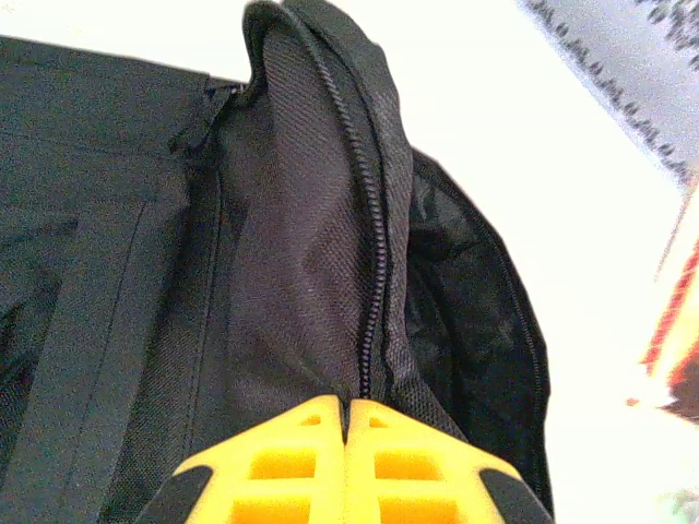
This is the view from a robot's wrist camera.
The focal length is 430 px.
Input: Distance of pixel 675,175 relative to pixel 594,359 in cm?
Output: The distance is about 27.2 cm.
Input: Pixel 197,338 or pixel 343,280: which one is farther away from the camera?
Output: It's pixel 197,338.
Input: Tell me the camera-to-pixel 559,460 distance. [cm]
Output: I'd say 33.4 cm.
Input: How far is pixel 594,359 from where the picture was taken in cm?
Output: 36.0 cm or so.
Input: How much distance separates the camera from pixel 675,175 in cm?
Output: 48.0 cm from the camera.
